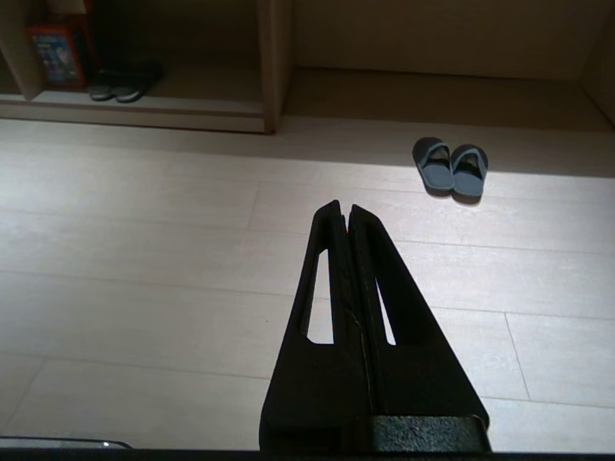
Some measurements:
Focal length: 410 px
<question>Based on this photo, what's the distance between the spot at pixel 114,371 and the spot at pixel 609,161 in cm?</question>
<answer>Close to 148.3 cm.</answer>
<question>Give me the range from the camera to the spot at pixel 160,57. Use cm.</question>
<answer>I'd estimate 162.2 cm.</answer>
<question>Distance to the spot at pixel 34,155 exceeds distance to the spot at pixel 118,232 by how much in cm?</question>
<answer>Just about 23.5 cm.</answer>
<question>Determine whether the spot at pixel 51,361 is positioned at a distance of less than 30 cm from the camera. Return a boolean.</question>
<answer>False</answer>
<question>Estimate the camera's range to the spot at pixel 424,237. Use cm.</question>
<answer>About 104.4 cm.</answer>
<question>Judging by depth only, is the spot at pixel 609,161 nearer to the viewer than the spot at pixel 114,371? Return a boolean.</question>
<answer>False</answer>
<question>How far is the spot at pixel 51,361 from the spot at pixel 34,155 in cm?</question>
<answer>~77.0 cm</answer>
